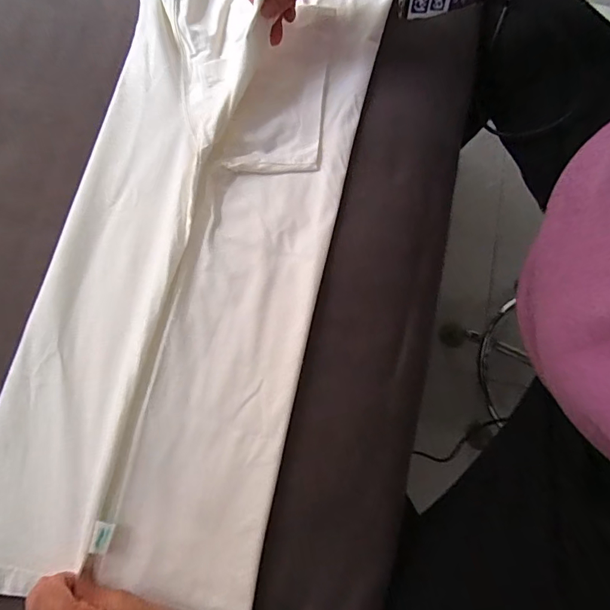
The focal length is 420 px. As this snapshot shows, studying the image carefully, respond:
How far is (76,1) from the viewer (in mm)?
419

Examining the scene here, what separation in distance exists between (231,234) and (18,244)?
0.715ft

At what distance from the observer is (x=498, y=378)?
925 mm

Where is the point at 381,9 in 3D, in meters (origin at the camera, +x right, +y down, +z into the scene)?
(0.084, -0.325, 0.429)

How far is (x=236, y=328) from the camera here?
0.402m

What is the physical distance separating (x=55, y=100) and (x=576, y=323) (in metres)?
0.518

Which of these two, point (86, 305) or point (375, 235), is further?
point (375, 235)

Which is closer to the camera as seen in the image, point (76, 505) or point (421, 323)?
point (76, 505)

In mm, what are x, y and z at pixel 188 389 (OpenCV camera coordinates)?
(-109, 75, 395)

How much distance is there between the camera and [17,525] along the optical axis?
1.231 ft

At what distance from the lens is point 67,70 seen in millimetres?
424

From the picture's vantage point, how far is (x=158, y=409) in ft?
1.277

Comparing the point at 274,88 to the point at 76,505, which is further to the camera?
the point at 274,88

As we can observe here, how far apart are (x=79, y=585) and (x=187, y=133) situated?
16.03 inches

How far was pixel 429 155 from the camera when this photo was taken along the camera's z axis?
1.498 feet

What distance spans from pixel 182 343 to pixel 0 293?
0.630 ft

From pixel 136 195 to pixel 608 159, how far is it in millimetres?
379

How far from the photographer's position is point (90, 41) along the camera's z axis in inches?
16.65

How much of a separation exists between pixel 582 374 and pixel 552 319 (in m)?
0.048

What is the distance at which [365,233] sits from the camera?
432 millimetres

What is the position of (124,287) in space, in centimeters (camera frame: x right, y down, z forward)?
(-17.5, -1.9, 39.8)
